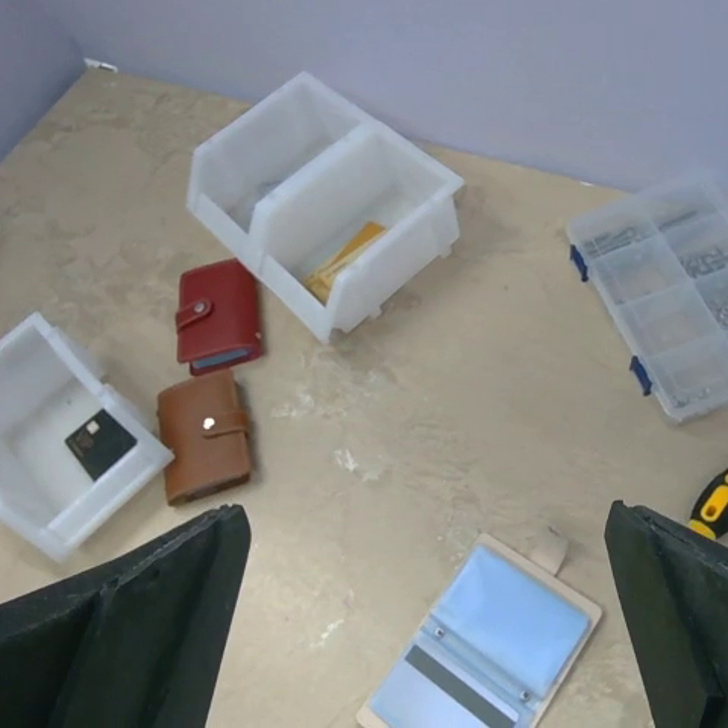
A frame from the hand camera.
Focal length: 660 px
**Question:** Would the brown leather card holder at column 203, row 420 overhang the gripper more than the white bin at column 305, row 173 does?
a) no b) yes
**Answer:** a

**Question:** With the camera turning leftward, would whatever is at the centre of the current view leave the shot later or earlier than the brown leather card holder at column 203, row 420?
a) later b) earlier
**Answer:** b

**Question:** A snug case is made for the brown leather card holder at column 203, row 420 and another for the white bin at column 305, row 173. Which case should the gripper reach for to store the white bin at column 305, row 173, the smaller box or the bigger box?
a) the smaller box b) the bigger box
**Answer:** b

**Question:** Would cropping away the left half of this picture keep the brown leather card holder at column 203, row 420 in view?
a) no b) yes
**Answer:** a

